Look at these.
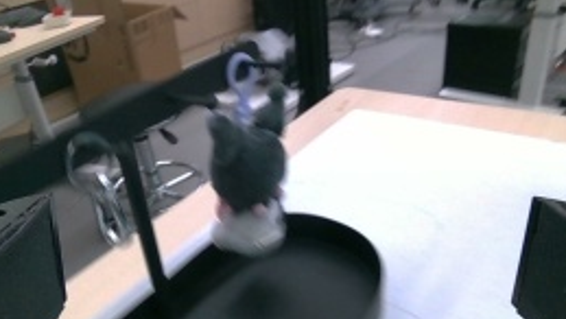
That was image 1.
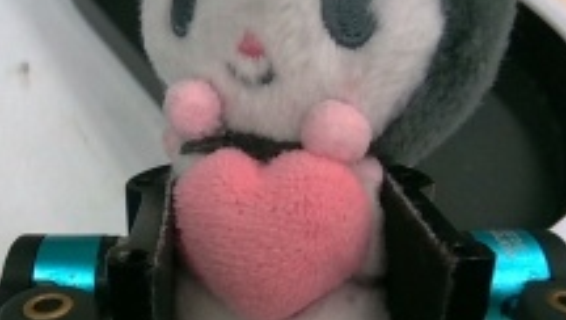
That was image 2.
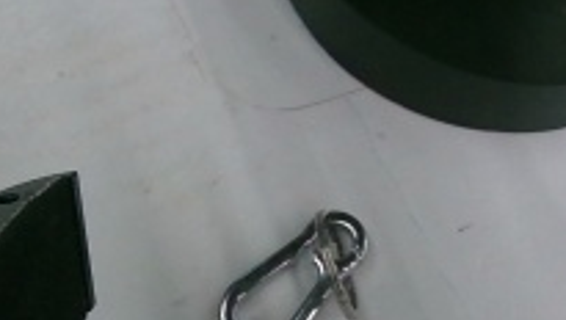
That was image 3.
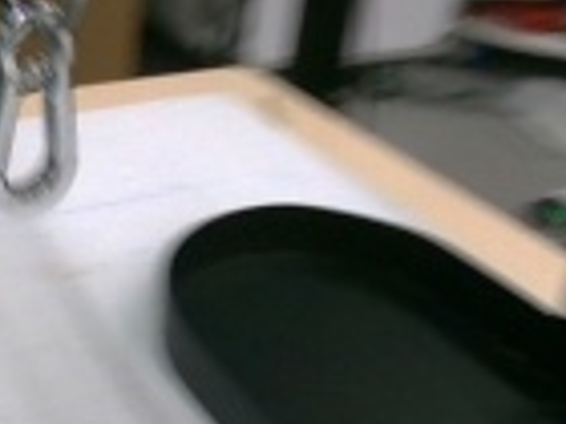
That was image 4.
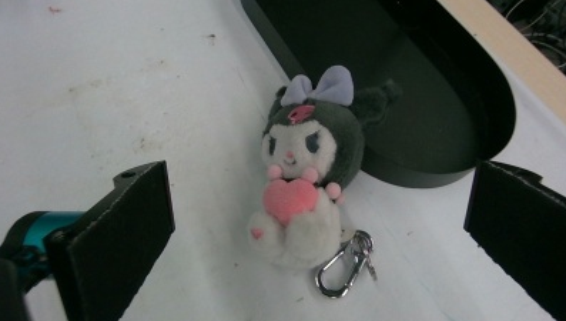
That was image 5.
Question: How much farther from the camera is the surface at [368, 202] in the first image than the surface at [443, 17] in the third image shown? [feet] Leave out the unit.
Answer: 1.0

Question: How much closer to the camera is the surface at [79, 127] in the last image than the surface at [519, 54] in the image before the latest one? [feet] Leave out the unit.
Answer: 8.6

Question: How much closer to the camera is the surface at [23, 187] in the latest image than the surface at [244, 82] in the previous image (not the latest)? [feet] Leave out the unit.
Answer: 1.9

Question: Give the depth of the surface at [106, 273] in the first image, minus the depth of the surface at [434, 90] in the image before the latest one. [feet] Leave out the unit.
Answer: -7.3

